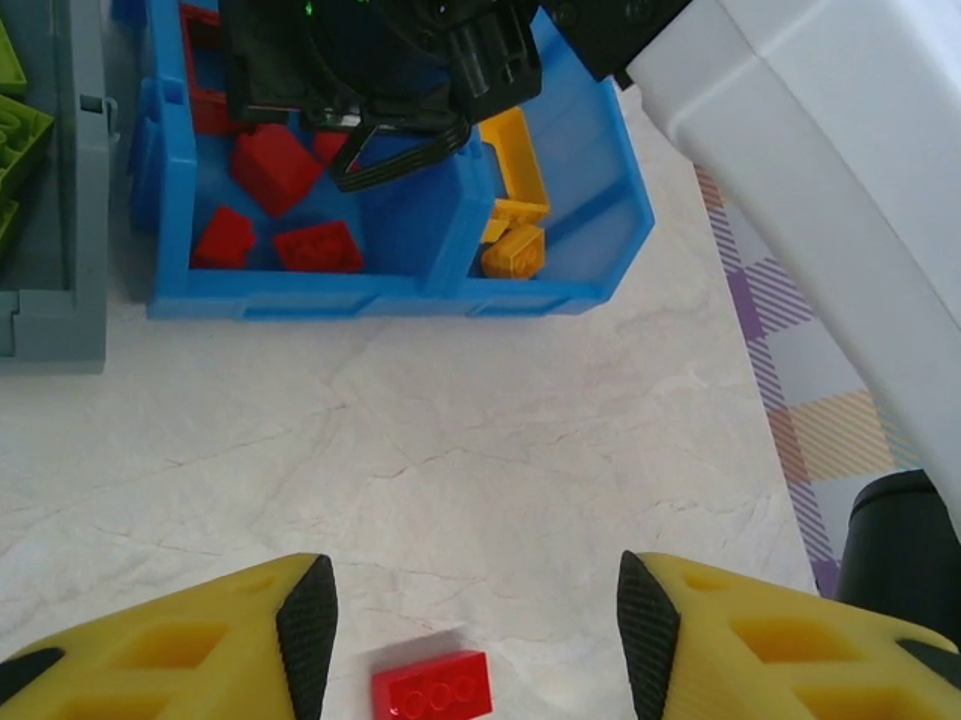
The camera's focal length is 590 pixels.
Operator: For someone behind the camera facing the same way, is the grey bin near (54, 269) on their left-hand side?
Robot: Yes
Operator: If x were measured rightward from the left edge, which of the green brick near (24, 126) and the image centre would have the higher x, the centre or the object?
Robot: The centre
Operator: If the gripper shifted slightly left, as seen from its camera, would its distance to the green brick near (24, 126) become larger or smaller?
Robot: Smaller
